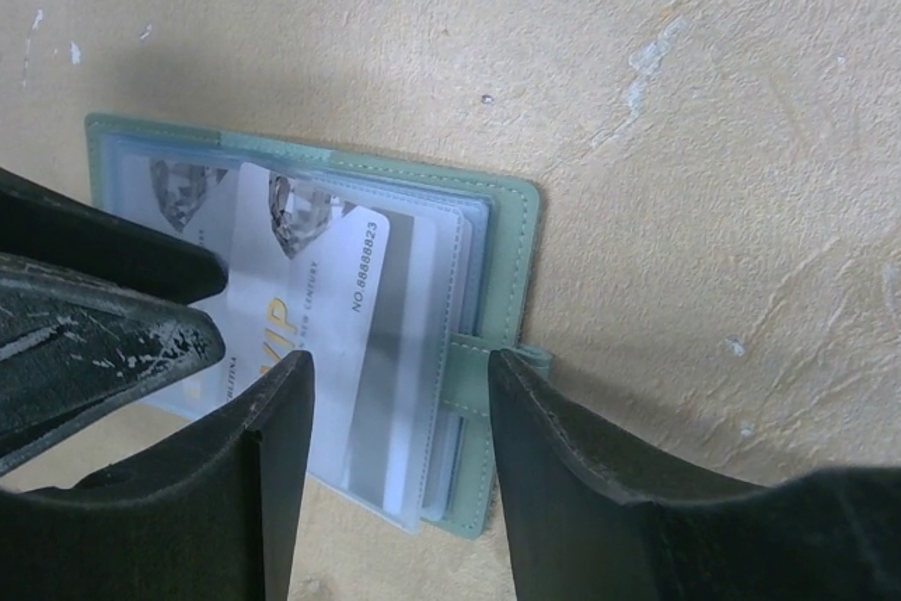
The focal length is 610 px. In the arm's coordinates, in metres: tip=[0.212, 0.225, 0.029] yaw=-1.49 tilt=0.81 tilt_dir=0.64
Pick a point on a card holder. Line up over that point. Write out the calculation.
Card holder: pixel (512, 195)
Where the gripper would land: (428, 345)
Offset right in the image ~ 0.020 m
Offset up in the image ~ 0.039 m
Image right, in the arm's axes = (cos(yaw), sin(yaw)) = (cos(-1.49), sin(-1.49)) = (0.081, -0.997)
Image up, in the arm's axes = (-sin(yaw), cos(yaw)) = (0.997, 0.081)
Move = offset right * image right + offset up * image up = 0.020 * (0.081, -0.997) + 0.039 * (0.997, 0.081) = (0.041, -0.017) m
Goal = tip + move = (0.212, 0.225) + (0.041, -0.017) = (0.253, 0.208) m
Length of the move = sqrt(0.041**2 + (-0.017)**2) = 0.044 m
Lined up to begin with (within 0.02 m)? 0.044 >= 0.02, so no
